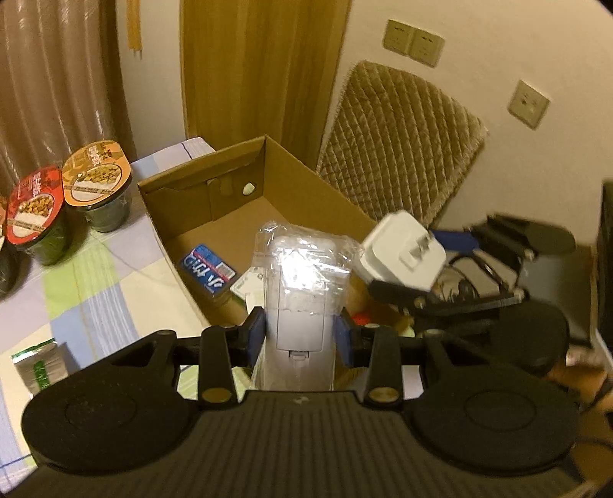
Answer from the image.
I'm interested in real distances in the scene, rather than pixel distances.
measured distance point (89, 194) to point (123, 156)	9.0 cm.
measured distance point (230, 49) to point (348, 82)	31.0 cm.
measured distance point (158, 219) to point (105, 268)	11.3 cm.
